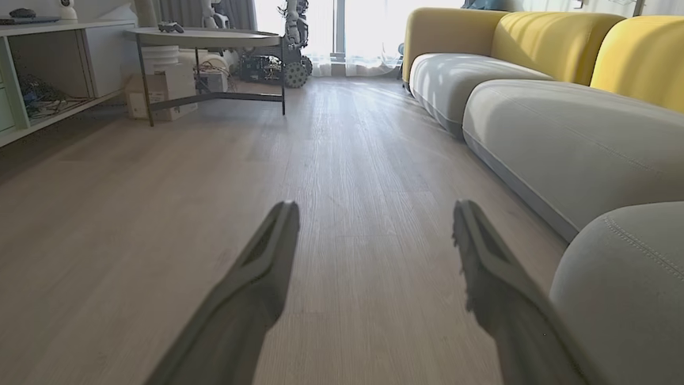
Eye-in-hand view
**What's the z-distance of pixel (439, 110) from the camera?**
Somewhere near 6.6 feet.

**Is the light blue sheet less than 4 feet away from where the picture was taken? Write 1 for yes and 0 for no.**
No light blue sheet in view, so I can't say.

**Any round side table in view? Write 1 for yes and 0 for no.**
1

